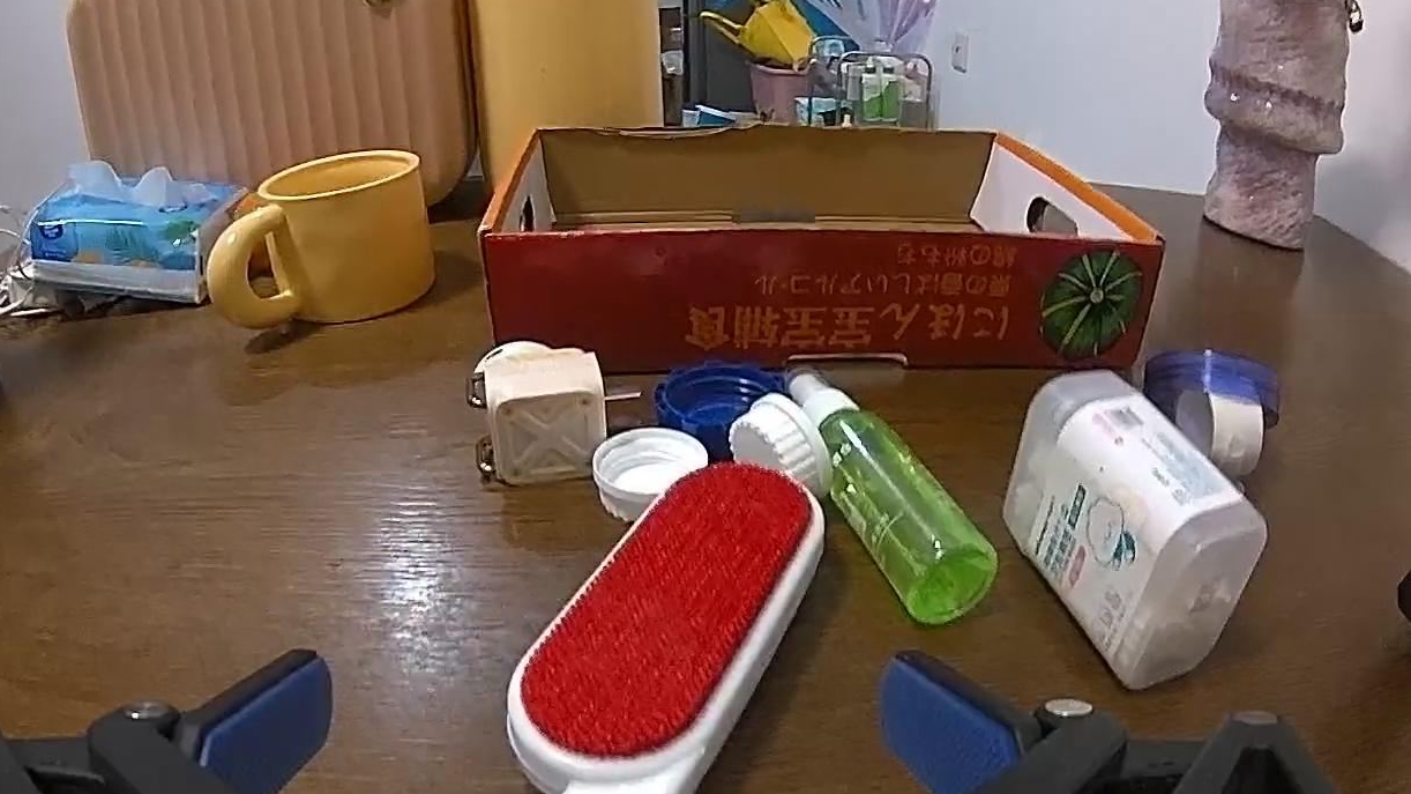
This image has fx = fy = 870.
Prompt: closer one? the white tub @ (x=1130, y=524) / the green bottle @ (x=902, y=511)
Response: the white tub

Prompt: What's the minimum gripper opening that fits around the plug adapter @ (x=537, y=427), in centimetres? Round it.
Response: 4 cm

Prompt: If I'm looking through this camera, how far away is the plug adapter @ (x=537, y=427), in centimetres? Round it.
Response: 32 cm

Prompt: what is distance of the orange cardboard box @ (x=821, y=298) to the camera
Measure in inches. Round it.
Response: 15 in

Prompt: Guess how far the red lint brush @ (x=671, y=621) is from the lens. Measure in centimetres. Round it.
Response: 22 cm

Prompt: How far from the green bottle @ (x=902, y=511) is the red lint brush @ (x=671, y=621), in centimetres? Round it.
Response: 9 cm

